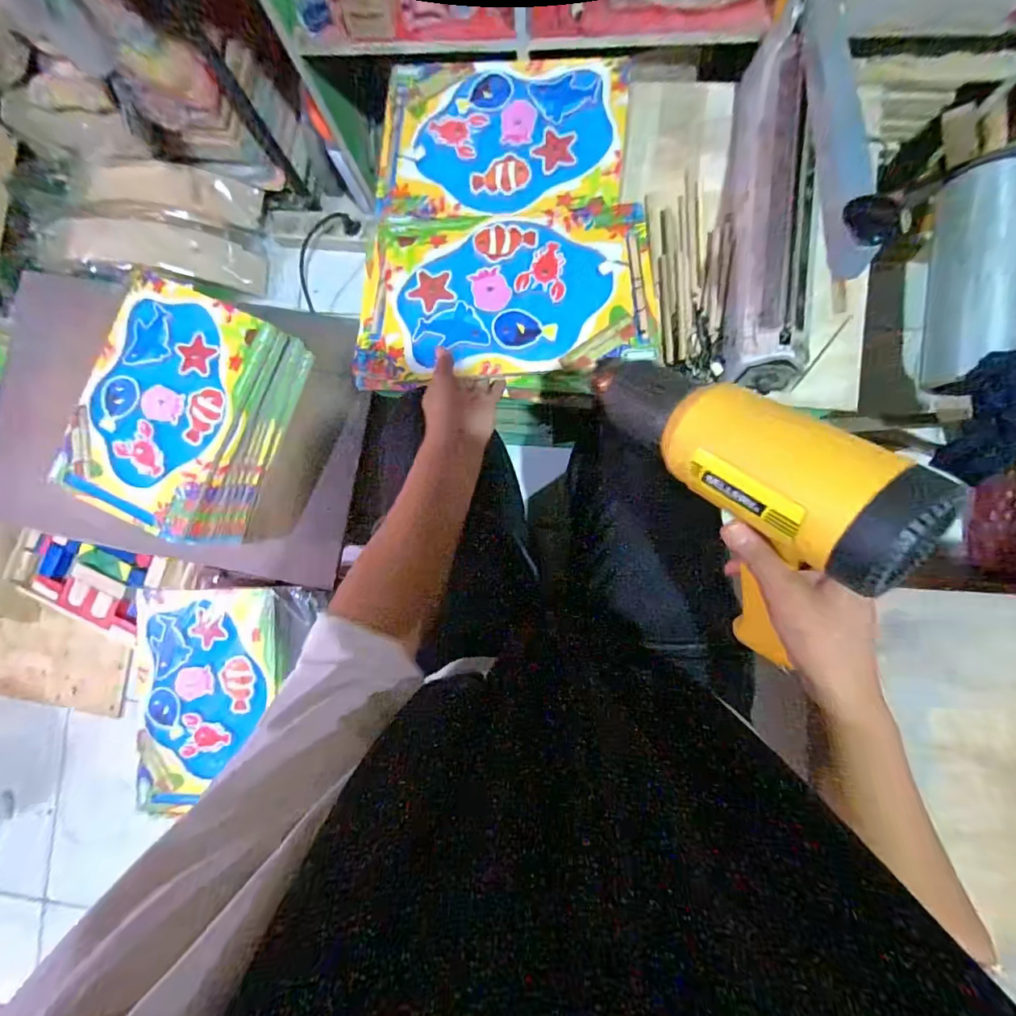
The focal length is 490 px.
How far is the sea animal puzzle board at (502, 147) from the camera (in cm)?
60.6
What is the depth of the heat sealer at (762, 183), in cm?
54.4
